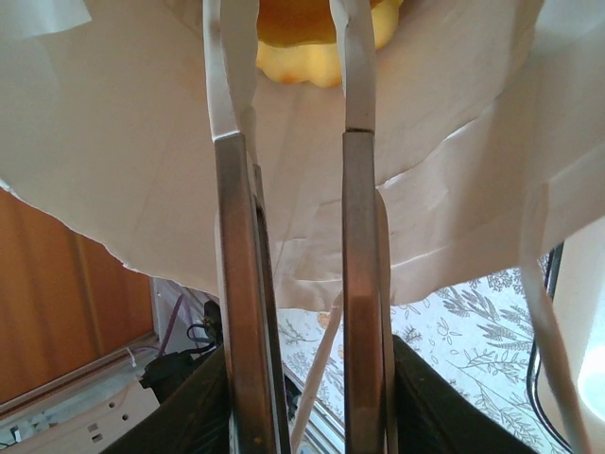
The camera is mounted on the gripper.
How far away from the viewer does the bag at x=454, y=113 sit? 0.22 meters
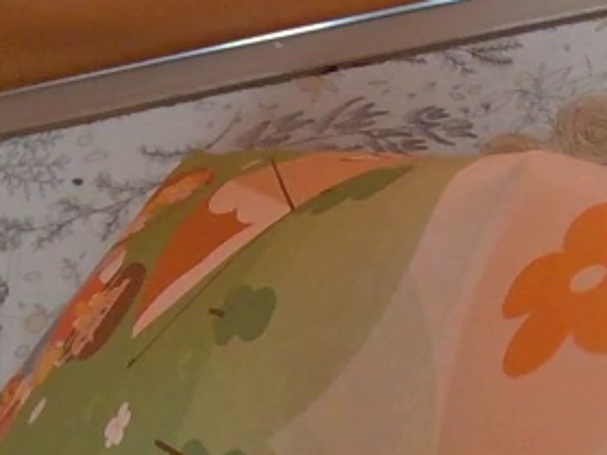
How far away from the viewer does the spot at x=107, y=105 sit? 0.45 meters
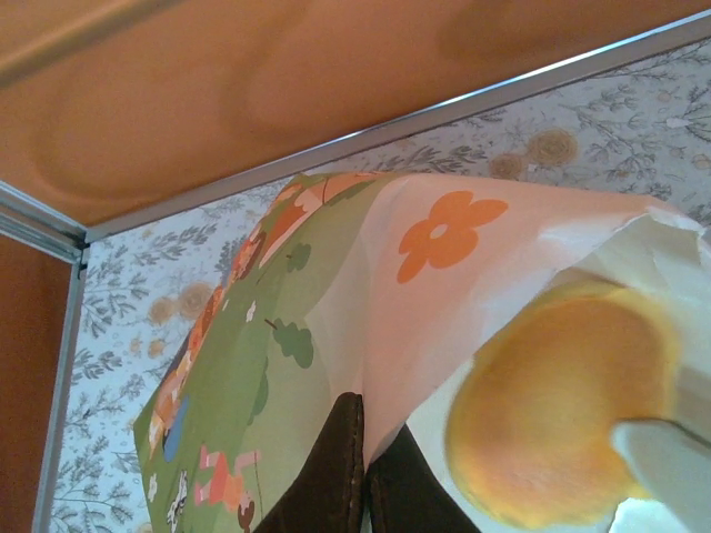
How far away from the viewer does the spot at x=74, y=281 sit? 0.52 meters
